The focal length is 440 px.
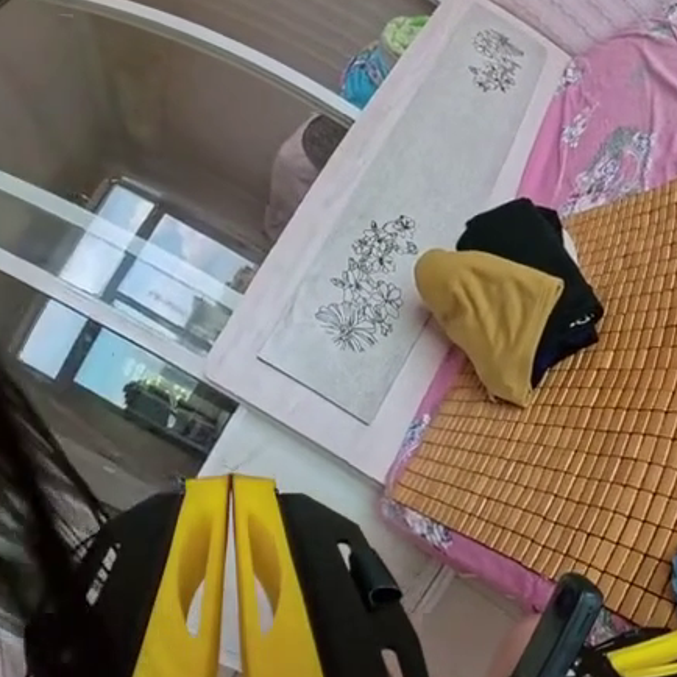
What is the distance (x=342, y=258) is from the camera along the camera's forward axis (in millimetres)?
1229

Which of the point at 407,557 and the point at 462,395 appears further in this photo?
the point at 407,557

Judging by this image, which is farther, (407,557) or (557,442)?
(407,557)

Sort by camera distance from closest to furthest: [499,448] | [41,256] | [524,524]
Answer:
[524,524] → [499,448] → [41,256]

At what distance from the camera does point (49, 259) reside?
1.08 meters

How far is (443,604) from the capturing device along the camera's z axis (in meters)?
1.31

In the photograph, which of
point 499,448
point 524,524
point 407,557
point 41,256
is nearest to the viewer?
point 524,524

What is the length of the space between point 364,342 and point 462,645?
96.8cm

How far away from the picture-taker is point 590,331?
81.0 cm

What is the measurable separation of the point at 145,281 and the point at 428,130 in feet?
3.22

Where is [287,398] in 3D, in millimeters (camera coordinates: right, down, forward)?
(-132, 155, 1147)

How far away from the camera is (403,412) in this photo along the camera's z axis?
1208 mm

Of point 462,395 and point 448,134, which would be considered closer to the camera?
point 462,395

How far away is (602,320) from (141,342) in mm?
1088

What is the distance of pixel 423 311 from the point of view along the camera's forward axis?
1255 millimetres

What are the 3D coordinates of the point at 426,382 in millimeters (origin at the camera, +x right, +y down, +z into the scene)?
(246, 115, 1234)

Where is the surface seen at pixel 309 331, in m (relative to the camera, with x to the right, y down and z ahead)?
(-0.075, -0.019, 1.179)

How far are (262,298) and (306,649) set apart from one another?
44.89 inches

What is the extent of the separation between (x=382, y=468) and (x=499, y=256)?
624 millimetres

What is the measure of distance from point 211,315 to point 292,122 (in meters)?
0.75

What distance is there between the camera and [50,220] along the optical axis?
109.1 centimetres

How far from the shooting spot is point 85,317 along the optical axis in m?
1.06

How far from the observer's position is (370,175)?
4.248ft
